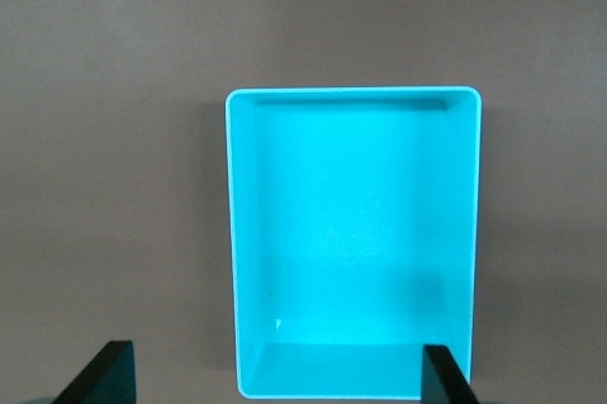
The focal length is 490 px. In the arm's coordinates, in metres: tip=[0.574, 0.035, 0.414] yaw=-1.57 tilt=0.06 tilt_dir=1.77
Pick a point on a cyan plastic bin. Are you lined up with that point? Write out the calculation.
Cyan plastic bin: pixel (355, 180)
Going straight down, the gripper lands at: (322, 183)
Gap right in the image ≈ 0.039 m
Gap up in the image ≈ 0.003 m
Image right, in the arm's axes = (cos(yaw), sin(yaw)) = (cos(-1.57), sin(-1.57)) = (0.001, -1.000)
Image up, in the arm's axes = (-sin(yaw), cos(yaw)) = (1.000, 0.001)
Move = gap right * image right + gap up * image up = 0.039 * (0.001, -1.000) + 0.003 * (1.000, 0.001) = (0.003, -0.039) m
Goal = tip + move = (0.574, 0.035) + (0.003, -0.039) = (0.577, -0.004) m
Distance to move = sqrt(0.003^2 + (-0.039)^2) = 0.039 m
Lined up (within 0.02 m)? 0.039 >= 0.02, so no
